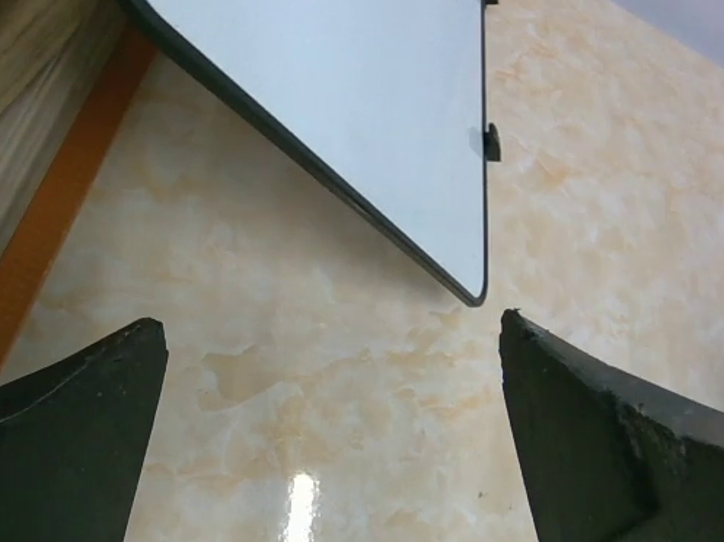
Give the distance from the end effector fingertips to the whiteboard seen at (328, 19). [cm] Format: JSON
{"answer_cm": 14.0}
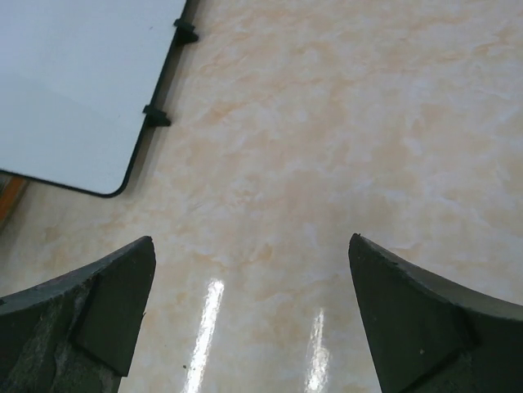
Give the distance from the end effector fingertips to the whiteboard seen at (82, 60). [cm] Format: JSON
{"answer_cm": 43.6}
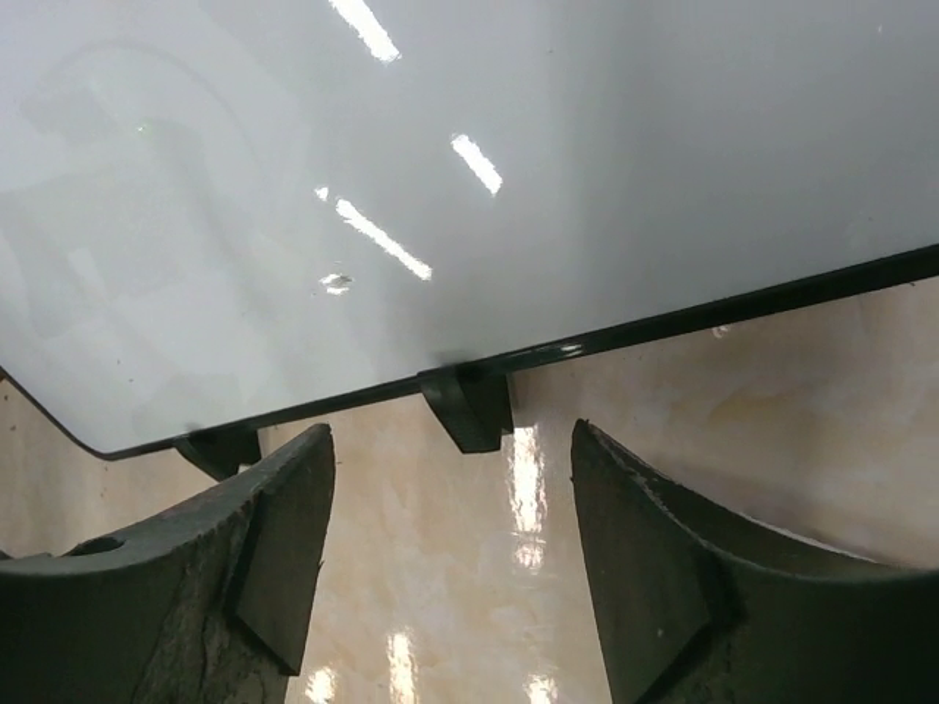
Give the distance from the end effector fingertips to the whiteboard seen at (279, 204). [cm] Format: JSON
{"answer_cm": 7.6}
